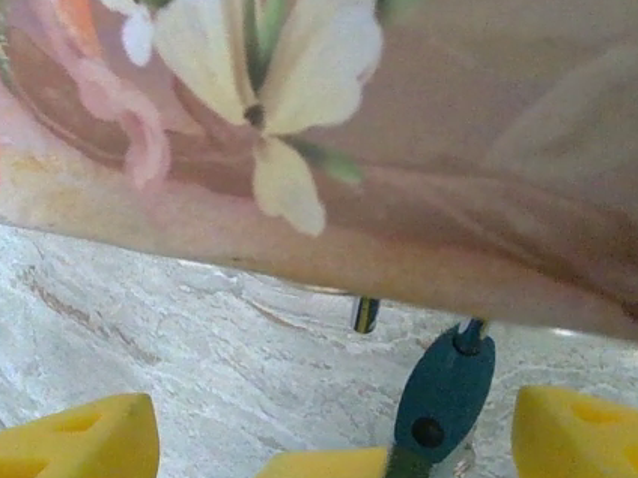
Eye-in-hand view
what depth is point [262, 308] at 20.0 cm
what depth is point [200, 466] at 26.6 cm
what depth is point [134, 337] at 26.5 cm
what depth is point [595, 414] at 8.2 cm
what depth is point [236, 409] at 23.1 cm
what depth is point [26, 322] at 34.3 cm
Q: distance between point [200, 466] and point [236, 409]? 5.3 cm
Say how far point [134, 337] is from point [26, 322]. 11.7 cm
